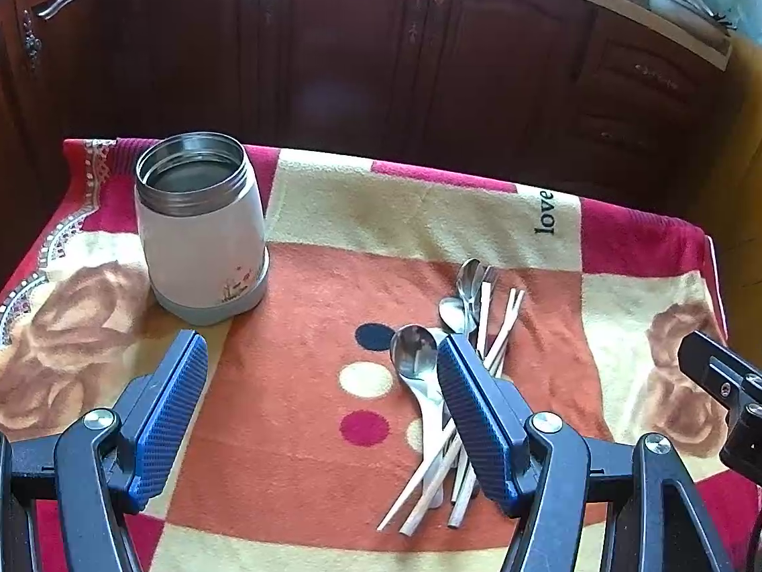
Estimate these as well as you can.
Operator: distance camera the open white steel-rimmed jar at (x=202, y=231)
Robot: 26.9cm
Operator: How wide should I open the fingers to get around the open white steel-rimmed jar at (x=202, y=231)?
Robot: 9.4cm
